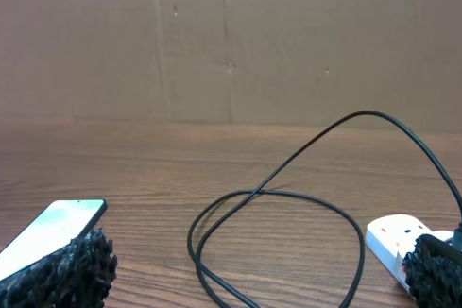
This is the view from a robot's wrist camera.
side shift to align with the phone - left: 24.5 cm
camera-to-phone distance - 37.0 cm
